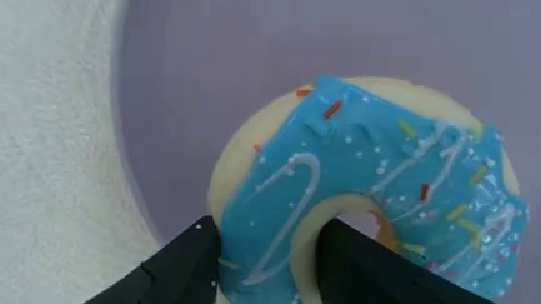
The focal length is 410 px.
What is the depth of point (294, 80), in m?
0.142
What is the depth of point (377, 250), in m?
0.082
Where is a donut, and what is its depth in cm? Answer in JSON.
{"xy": [364, 144], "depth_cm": 8.4}
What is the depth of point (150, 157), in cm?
15.6
